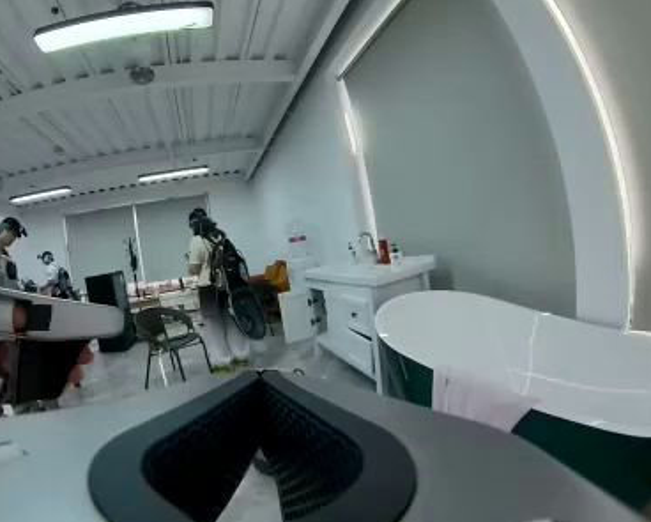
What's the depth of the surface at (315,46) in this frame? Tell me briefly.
Maybe 1.92 m.
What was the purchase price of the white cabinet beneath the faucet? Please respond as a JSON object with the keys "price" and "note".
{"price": null, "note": "The purchase price cannot be determined from the photo."}
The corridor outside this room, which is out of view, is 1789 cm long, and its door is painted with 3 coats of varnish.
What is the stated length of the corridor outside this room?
The stated length of the corridor is 1789 cm.
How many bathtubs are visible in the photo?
One bathtub
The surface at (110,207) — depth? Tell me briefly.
Roughly 3.41 m.
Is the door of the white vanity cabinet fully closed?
No, the door of the white vanity cabinet is standing open.
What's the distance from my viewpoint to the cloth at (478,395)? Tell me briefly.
I'd estimate 0.69 m.
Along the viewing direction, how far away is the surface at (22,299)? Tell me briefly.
I'd say 0.11 m.
